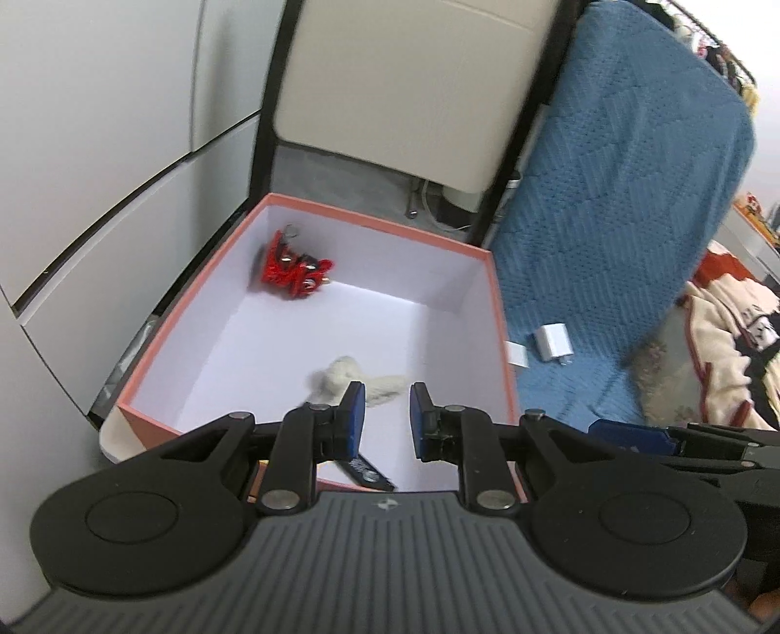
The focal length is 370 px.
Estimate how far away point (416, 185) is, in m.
1.711
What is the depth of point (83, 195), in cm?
27.4
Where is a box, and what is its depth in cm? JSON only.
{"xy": [410, 302], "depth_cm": 52.7}
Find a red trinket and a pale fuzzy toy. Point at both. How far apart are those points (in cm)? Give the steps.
Red trinket: pixel (285, 269), depth ≈ 44.9 cm
Pale fuzzy toy: pixel (345, 370), depth ≈ 37.3 cm
Gap across the image ≈ 14.0 cm
Depth gap = 44.9 − 37.3 = 7.6 cm
Total distance = √(gap across the image² + depth gap²) = √(14.0² + 7.6²) = 15.9 cm
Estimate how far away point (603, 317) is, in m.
0.520
